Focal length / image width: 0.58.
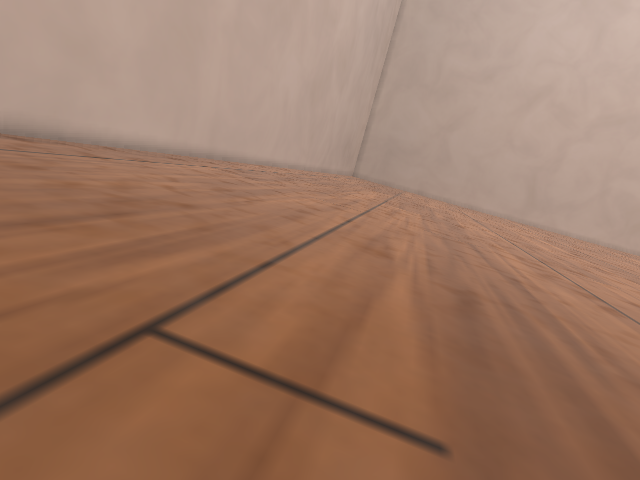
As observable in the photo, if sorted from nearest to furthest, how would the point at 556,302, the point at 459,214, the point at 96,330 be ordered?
the point at 96,330 → the point at 556,302 → the point at 459,214

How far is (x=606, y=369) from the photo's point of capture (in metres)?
0.289

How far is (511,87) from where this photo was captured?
3418 millimetres

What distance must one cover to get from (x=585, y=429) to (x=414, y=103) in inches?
149.77

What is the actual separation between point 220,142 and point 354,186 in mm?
887

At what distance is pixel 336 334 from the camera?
22.5cm

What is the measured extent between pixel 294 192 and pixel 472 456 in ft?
2.658

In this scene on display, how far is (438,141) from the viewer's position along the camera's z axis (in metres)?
3.635

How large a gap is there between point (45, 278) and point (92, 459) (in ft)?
0.421

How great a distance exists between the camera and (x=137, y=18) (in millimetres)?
800

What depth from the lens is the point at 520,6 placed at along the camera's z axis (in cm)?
331.3

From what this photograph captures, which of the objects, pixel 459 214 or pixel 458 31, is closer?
pixel 459 214

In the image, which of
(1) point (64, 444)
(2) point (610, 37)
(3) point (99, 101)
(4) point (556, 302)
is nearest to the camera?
(1) point (64, 444)

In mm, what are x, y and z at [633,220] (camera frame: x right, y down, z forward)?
(2761, -172, 3328)

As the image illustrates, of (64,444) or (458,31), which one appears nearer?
(64,444)

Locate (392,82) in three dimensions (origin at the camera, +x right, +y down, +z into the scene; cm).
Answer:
(70.3, -152.7, 366.3)

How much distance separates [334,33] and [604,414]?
7.132 feet

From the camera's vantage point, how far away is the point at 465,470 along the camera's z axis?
0.465 feet

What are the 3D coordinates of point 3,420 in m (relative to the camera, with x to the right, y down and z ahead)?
(-0.093, 0.053, 0.111)

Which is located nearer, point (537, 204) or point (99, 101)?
point (99, 101)

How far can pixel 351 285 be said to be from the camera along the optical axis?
12.77 inches

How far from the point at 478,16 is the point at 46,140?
3806 mm

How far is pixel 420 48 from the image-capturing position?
3559 millimetres
